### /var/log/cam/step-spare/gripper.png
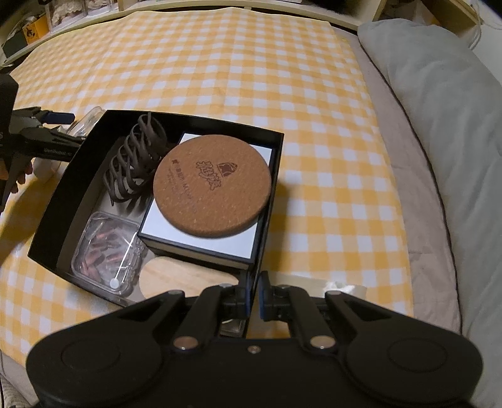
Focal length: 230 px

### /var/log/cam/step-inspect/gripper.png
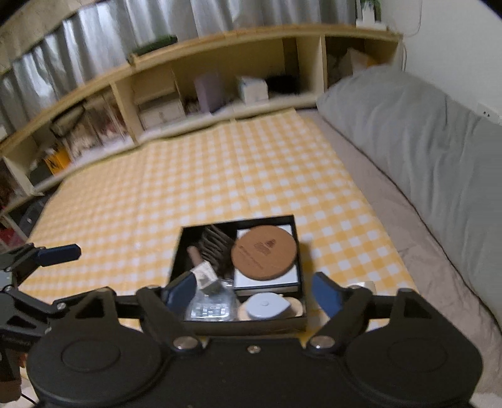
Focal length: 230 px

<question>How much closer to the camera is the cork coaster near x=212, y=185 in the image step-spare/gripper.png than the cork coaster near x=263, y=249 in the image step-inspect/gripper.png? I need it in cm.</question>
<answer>16.2 cm</answer>
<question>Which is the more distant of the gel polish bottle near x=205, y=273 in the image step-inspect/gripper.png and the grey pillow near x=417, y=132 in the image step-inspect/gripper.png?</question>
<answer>the grey pillow</answer>
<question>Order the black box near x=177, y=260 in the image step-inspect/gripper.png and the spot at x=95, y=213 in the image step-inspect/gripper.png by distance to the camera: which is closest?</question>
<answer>the black box near x=177, y=260 in the image step-inspect/gripper.png</answer>
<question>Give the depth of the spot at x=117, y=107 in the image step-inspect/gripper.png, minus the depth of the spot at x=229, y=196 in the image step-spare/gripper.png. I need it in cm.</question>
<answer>48.3 cm</answer>
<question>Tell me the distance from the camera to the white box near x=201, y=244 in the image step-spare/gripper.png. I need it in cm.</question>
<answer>16.5 cm</answer>
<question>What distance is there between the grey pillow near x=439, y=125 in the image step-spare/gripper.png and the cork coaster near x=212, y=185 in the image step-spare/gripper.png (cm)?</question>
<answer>35.4 cm</answer>
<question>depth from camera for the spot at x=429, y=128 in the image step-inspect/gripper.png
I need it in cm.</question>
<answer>39.1 cm</answer>
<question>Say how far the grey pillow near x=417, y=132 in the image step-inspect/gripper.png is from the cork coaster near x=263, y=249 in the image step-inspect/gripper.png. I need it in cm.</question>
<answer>42.4 cm</answer>
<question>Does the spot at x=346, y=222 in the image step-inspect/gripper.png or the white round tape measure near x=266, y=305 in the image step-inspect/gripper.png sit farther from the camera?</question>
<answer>the spot at x=346, y=222 in the image step-inspect/gripper.png</answer>
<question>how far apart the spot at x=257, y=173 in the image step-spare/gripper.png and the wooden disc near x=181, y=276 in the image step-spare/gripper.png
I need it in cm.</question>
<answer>10.4 cm</answer>
